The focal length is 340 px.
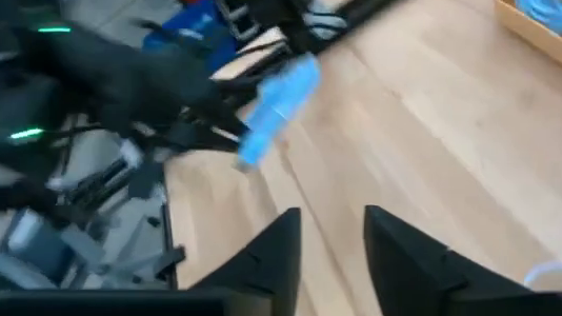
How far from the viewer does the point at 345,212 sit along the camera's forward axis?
0.43 meters

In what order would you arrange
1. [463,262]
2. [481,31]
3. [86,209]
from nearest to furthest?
[463,262], [481,31], [86,209]

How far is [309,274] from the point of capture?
411 millimetres

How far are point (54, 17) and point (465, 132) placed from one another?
1.444 feet

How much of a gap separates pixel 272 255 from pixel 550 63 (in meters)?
0.50

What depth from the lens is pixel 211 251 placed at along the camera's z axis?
508mm

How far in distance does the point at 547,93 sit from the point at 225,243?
462 millimetres

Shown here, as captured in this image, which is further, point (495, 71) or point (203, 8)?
point (203, 8)

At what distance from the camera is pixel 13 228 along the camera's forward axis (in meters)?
1.07

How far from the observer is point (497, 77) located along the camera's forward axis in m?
0.43

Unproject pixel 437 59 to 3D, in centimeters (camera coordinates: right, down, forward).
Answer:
(23.5, -14.8, 50.0)

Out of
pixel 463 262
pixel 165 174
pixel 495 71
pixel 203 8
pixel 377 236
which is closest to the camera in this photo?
pixel 463 262

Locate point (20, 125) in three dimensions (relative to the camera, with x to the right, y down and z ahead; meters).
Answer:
(-0.184, -0.023, 0.250)

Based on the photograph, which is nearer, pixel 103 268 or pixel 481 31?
pixel 481 31

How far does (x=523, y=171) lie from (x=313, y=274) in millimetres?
264

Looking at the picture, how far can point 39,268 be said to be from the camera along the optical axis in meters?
1.12

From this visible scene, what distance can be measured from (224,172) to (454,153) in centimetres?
36.1

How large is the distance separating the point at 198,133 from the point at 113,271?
5.025 feet

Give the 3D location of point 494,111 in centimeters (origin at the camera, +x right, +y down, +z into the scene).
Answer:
(26.6, -5.8, 41.0)

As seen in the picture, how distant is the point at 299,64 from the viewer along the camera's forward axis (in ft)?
1.16

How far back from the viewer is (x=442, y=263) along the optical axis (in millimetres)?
66

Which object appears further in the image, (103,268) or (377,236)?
(103,268)

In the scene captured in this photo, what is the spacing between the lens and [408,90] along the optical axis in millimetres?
493
